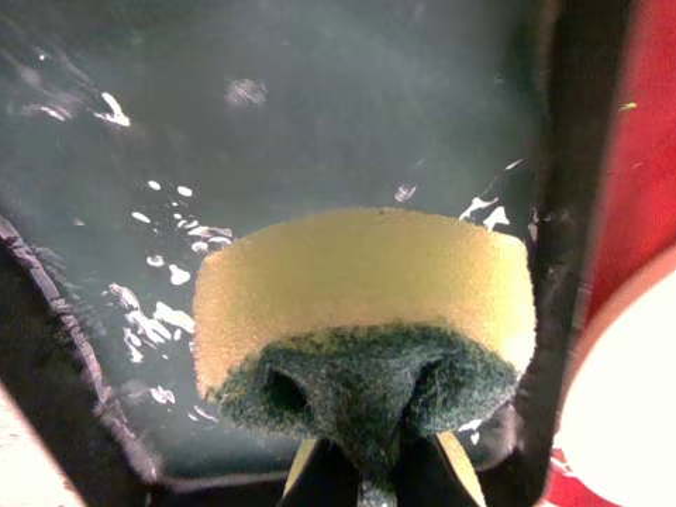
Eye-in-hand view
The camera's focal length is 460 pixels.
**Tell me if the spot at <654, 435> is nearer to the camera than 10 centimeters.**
No.

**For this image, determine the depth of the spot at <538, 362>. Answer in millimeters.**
Around 171 millimeters.

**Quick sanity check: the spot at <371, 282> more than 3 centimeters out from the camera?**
Yes.

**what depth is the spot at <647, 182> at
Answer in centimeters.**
14.9 centimeters, roughly.

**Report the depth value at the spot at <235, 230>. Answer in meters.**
Looks like 0.162 meters.

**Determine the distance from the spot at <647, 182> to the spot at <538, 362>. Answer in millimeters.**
That's roughly 77 millimeters.

